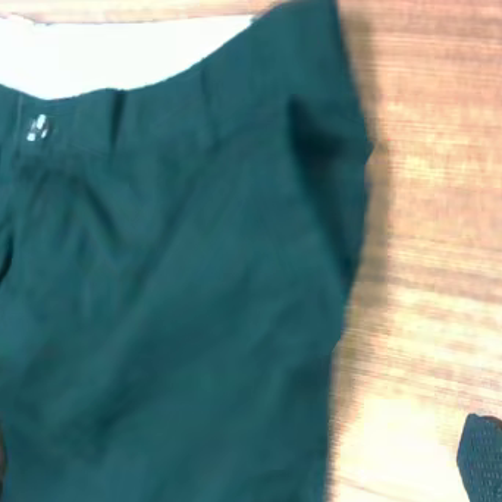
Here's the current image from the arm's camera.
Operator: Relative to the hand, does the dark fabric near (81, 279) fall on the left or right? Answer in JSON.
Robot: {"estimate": "left"}
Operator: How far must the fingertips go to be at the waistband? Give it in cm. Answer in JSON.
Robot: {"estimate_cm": 21.9}
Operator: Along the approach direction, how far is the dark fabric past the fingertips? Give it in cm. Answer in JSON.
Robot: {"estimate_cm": 18.0}
